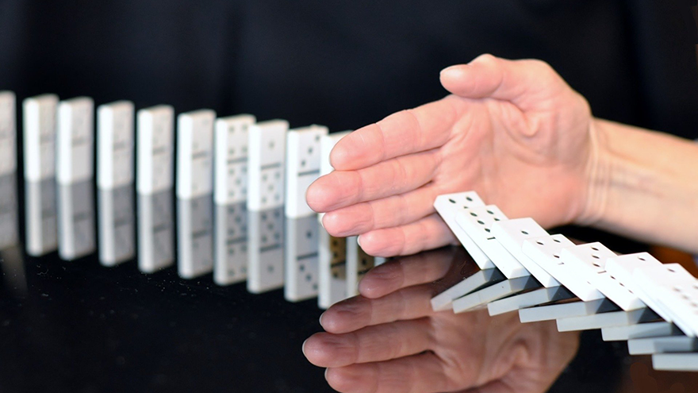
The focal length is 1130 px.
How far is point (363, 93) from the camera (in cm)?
80.2
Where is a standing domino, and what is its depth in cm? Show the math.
Location: (302, 167)
Opposite edges: (294, 217), (308, 126)
Size in the image = √((308 - 294)² + (217 - 126)²) = 92 px
Actual size ≈ 5.0 cm
Depth = focal length × actual size / size in the image = 1130 × 5.0 / 92 = 61.4 cm
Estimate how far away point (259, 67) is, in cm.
80.6
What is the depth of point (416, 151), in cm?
55.7
